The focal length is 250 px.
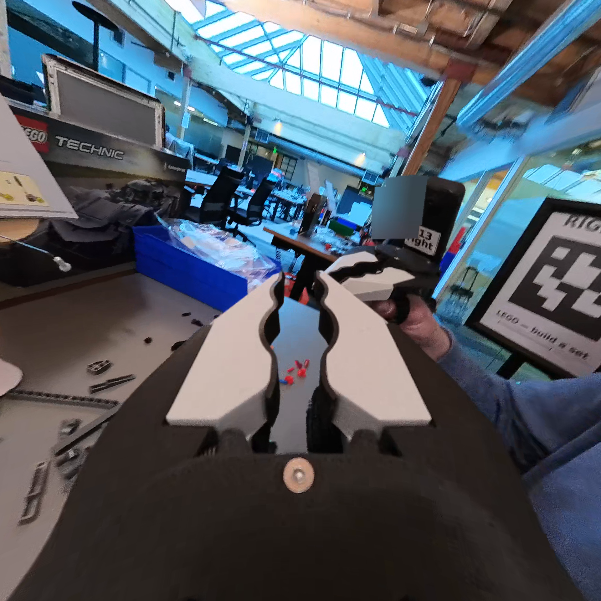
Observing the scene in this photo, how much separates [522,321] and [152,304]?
76.0 cm

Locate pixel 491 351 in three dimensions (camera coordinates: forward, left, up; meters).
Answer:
(3.380, -2.566, -0.682)

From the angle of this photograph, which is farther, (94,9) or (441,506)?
(94,9)

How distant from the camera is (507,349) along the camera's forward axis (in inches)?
21.68

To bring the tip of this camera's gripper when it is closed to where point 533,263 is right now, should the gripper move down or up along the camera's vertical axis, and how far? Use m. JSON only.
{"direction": "up", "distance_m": 0.062}

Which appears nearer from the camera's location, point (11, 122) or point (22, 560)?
point (22, 560)

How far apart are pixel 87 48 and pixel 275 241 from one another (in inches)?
245.61

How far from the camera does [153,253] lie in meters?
0.543

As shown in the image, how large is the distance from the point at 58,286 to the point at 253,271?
1.168ft

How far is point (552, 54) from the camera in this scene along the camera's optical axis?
1.979m

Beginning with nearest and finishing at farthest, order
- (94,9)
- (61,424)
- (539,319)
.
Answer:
(61,424), (539,319), (94,9)

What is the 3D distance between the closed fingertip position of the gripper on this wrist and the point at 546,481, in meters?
0.356

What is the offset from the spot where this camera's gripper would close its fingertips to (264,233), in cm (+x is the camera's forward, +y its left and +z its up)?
(471.7, 69.2, 128.7)

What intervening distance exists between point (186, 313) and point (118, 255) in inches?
9.12

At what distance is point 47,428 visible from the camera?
25.3 centimetres

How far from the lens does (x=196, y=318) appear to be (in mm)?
504

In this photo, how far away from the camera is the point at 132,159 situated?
50.2 centimetres

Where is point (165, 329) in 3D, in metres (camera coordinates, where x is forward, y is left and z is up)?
(0.445, 0.238, -0.051)

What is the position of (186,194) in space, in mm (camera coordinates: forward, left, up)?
(2252, 1016, 943)

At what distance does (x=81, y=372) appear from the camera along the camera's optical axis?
31.9 cm

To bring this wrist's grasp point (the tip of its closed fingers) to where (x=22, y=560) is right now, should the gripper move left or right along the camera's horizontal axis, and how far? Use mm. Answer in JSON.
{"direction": "left", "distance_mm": 197}

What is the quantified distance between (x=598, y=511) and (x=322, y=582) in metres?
0.341

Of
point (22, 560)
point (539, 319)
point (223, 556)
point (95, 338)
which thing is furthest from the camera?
point (539, 319)

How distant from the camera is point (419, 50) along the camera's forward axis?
3190mm

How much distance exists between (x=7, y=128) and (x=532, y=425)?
721 mm

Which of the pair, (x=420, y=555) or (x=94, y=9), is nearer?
(x=420, y=555)

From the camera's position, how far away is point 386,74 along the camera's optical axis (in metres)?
4.426
